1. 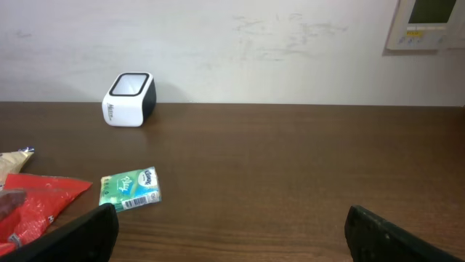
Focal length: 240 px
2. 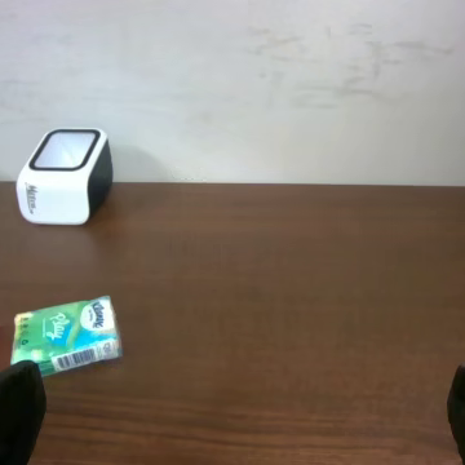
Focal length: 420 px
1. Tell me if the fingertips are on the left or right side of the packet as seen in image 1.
right
